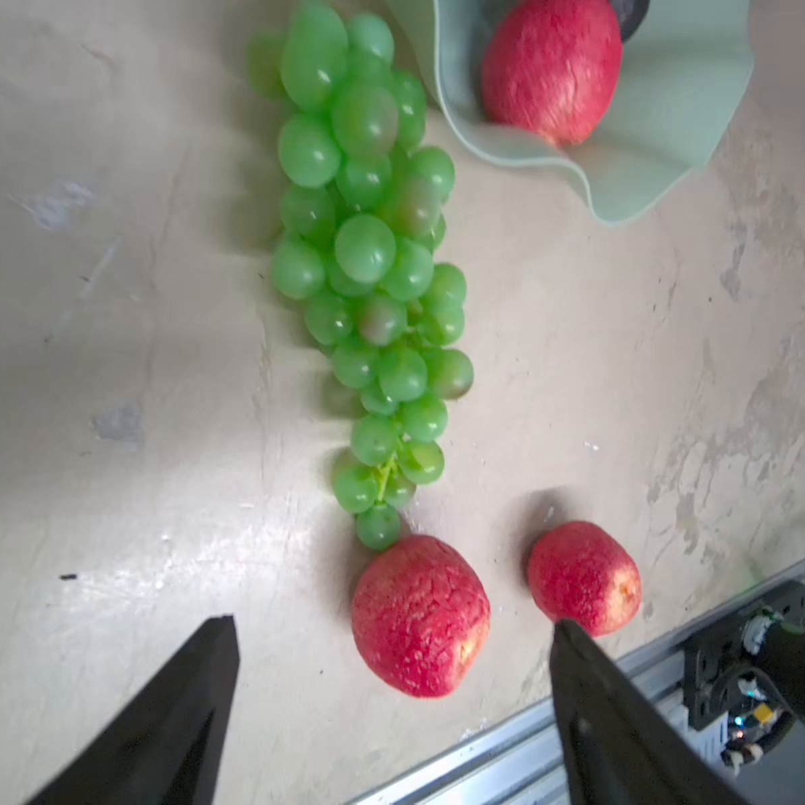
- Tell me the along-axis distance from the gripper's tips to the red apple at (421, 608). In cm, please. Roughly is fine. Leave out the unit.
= 5
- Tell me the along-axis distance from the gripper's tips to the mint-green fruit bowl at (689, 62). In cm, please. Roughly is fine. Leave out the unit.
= 21
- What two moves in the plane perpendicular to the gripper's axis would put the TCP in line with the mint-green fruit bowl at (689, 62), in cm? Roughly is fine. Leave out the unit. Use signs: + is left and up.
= (-16, 12)
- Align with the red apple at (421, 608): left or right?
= right
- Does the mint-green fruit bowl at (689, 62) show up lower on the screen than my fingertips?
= no
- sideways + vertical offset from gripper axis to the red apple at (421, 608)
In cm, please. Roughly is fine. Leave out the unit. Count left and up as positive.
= (-1, -6)
